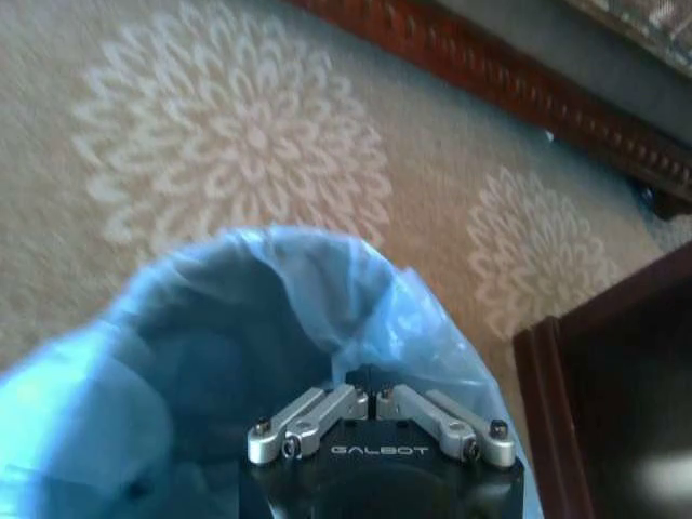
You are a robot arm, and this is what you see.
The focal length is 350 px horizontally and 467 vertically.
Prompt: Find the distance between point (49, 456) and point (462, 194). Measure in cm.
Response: 65.3 centimetres.

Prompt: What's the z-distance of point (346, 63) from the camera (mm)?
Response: 679 millimetres.

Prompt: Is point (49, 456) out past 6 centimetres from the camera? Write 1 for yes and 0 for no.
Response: 1

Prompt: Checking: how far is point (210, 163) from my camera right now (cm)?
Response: 48.4 centimetres.

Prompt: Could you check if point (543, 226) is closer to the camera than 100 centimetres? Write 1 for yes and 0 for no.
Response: 1

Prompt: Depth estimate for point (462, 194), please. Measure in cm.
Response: 67.0 centimetres.

